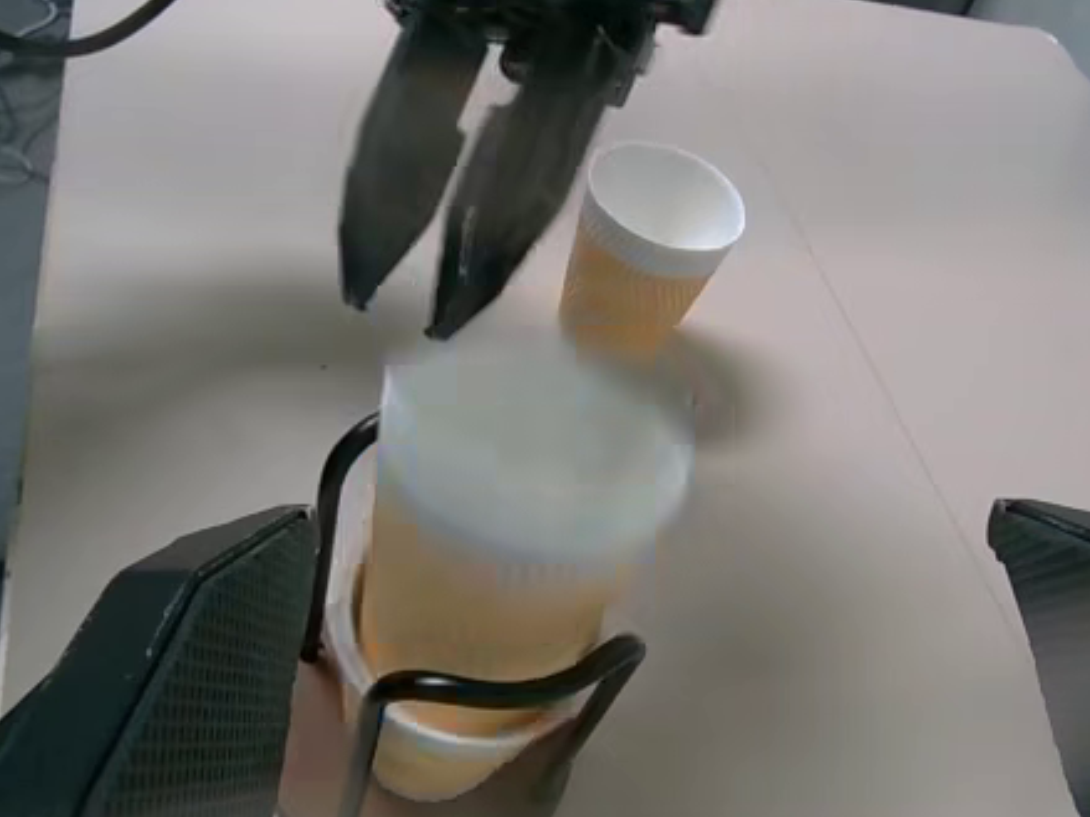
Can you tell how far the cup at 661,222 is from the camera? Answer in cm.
41.5
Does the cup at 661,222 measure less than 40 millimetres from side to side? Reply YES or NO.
NO
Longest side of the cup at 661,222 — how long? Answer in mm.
91
